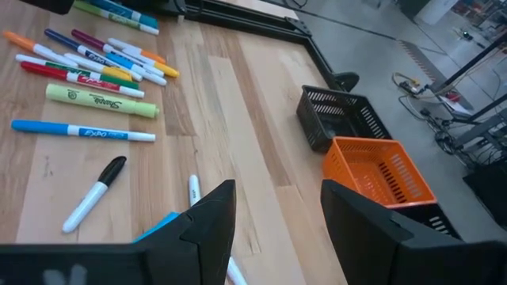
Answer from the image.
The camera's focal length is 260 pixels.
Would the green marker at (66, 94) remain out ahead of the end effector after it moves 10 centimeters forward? Yes
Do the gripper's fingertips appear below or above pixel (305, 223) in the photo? The gripper's fingertips appear above pixel (305, 223) in the photo.
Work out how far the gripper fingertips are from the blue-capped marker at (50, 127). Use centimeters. Estimated at 27.9 centimeters.
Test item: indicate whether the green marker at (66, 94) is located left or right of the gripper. I'm going with left.
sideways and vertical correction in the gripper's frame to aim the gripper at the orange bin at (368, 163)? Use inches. Move the gripper 7.5 inches right and 5.4 inches down.
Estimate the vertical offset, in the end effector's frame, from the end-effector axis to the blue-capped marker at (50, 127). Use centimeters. It's 2.3 centimeters down in the gripper's frame.
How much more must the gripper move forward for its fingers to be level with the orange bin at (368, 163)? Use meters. The orange bin at (368, 163) is 0.318 meters ahead.
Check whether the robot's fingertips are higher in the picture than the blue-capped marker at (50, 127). No.
